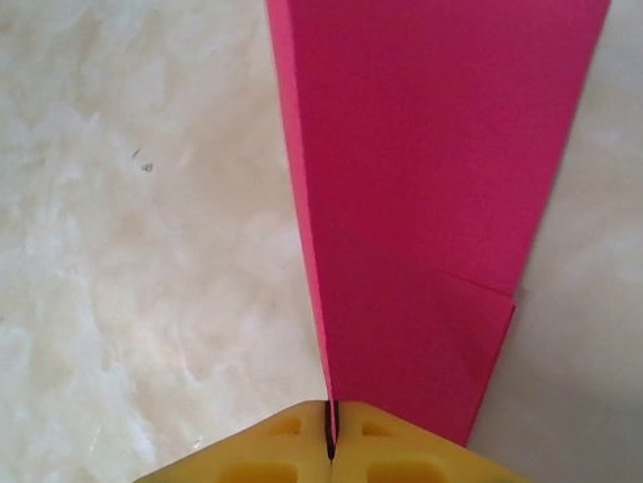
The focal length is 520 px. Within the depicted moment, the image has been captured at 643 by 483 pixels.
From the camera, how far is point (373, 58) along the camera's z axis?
0.12m

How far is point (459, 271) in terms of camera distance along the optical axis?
10.9cm

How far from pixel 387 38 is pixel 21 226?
0.17 m

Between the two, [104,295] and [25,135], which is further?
[25,135]

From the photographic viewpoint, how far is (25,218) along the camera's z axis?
0.21m

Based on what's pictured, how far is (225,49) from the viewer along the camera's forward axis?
0.591ft

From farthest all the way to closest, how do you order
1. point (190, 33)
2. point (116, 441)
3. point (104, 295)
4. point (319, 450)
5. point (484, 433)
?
point (190, 33)
point (104, 295)
point (116, 441)
point (484, 433)
point (319, 450)

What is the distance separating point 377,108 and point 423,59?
0.054 feet

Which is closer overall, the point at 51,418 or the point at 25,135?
the point at 51,418

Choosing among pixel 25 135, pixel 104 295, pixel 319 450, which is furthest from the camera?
pixel 25 135

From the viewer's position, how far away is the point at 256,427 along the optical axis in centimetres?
8.1

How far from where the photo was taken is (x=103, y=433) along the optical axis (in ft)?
0.50

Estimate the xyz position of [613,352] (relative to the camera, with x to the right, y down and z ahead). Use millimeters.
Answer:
(56, 21, 98)

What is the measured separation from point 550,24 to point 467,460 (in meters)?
0.10

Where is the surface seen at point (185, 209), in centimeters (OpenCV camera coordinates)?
(-4.3, -1.0, 16.5)

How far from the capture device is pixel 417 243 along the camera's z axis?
11.1cm

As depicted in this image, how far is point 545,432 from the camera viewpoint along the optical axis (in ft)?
0.33

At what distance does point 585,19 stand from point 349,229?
7.4cm

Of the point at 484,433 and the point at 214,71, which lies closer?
the point at 484,433

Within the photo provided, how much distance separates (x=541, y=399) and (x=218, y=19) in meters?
0.16

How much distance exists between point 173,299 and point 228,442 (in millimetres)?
87

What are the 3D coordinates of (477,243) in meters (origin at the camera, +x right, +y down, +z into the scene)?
(0.033, 0.000, 0.110)

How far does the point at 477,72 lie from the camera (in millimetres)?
118
